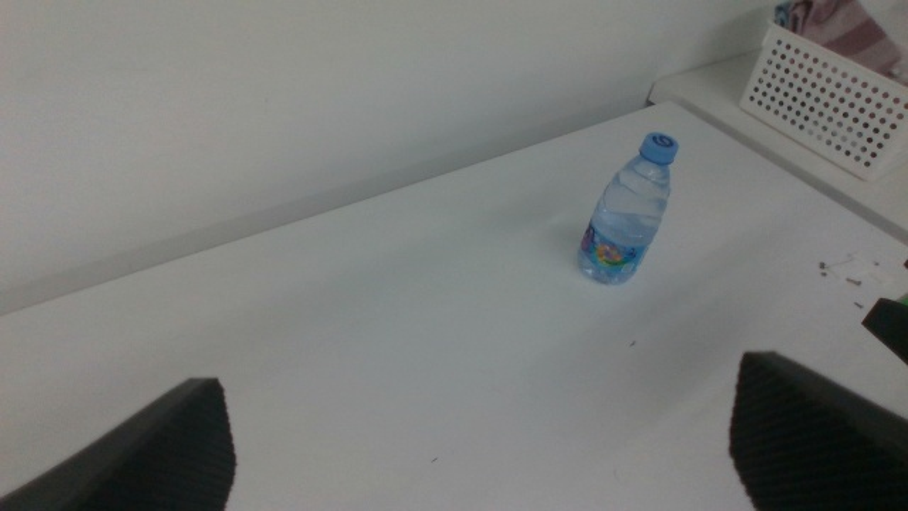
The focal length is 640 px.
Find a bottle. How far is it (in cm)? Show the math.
Location: (632, 203)
Endpoints: (603, 193), (660, 222)
Apparent size = √((660 − 603)² + (222 − 193)²) = 64 px
Real size ≈ 6.1 cm
Distance from the camera = focal length × real size / apparent size = 640 × 6.1 / 64 = 61.0 cm
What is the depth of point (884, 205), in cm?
85.3
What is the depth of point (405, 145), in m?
0.792
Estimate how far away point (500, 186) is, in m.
0.765
